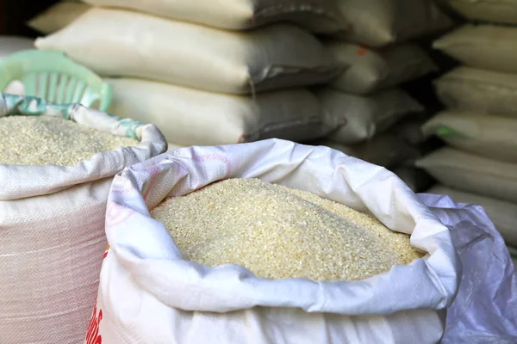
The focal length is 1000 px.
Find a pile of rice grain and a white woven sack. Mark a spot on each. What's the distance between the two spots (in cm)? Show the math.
Pile of rice grain: pixel (280, 233), depth ~ 145.8 cm
White woven sack: pixel (193, 52), depth ~ 214.4 cm
Difference in the image plane ~ 38.8 cm
Depth difference = 214.4 - 145.8 = 68.6 cm
Distance = sqrt(difference in the image plane**2 + depth difference**2) = sqrt(38.8**2 + 68.6**2) = 78.8 cm
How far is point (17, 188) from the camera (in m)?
1.59
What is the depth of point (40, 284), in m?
1.65
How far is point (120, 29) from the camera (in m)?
2.25
